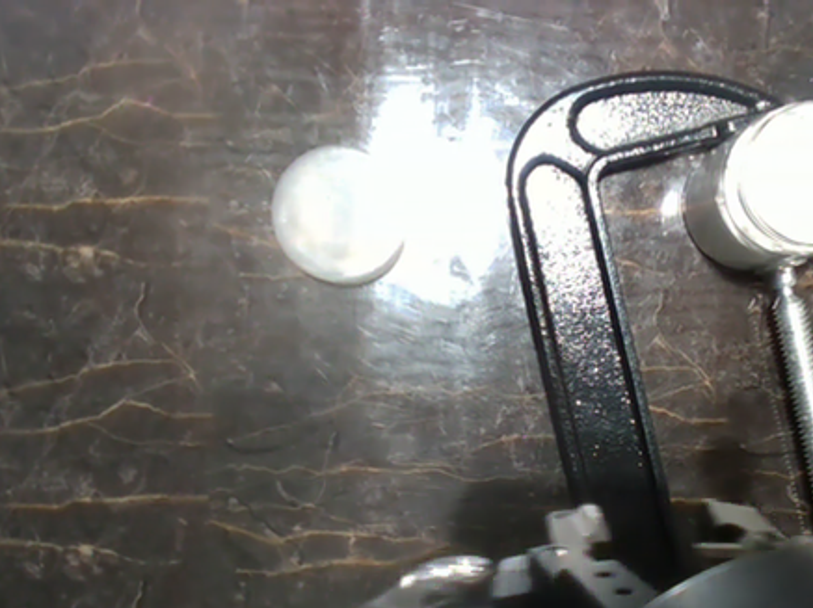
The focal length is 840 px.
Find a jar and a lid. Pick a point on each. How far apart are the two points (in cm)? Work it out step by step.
Jar: at (787, 183), depth: about 35.3 cm
Lid: at (337, 214), depth: about 40.2 cm
Gap in the image plane: about 19.8 cm
Depth gap = 40.2 - 35.3 = 4.9 cm
Straight-line distance = sqrt(gap in the image plane^2 + depth gap^2) = sqrt(19.8^2 + 4.9^2) = 20.4 cm
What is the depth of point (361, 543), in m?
0.422
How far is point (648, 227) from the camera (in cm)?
42.5
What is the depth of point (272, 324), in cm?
42.0
